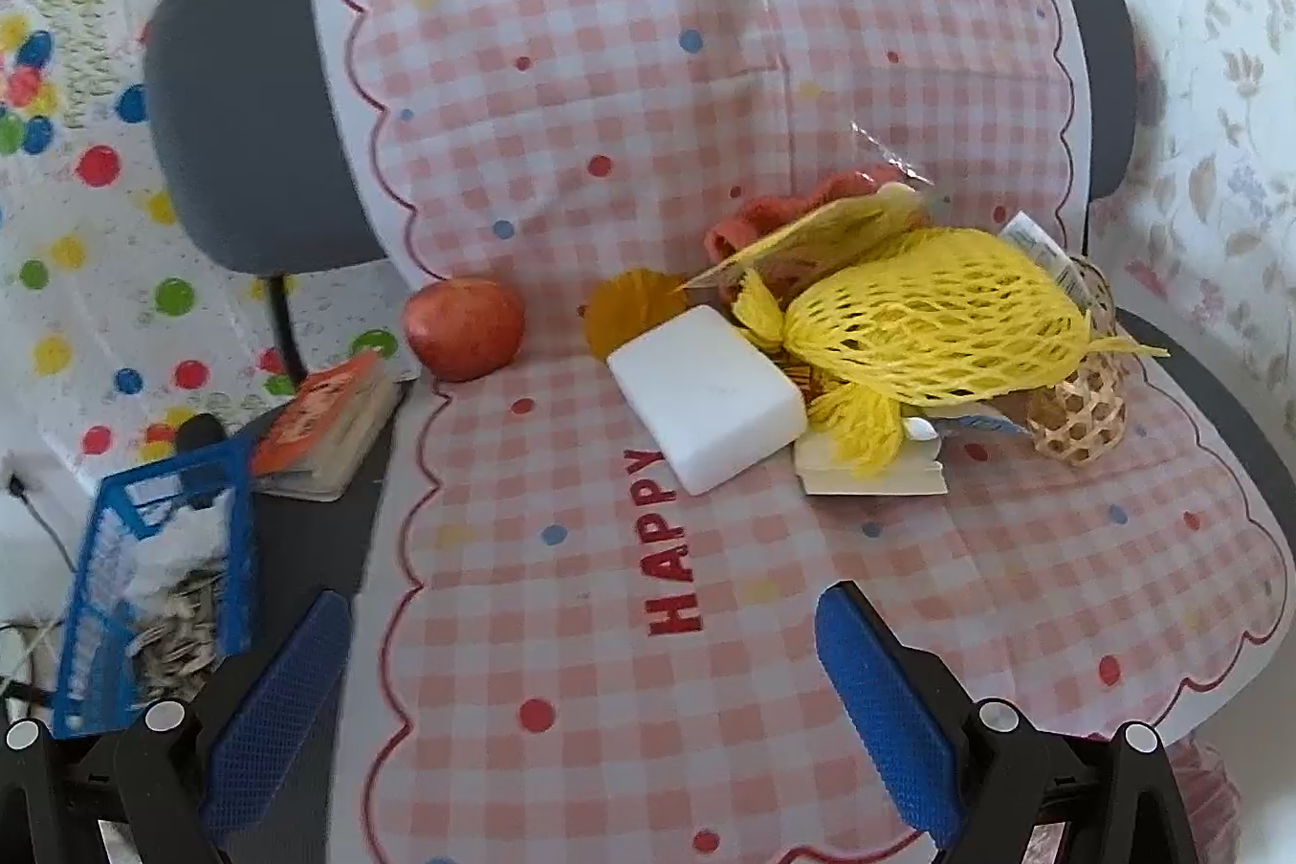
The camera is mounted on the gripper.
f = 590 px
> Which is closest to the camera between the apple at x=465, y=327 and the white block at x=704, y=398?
The white block
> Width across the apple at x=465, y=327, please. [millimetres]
~82 mm
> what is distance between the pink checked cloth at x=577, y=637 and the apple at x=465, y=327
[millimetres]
~215 mm
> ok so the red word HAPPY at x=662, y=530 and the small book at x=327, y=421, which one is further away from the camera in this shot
The small book
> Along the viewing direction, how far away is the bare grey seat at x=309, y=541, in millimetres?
~301 mm
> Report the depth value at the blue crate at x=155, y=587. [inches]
~9 in
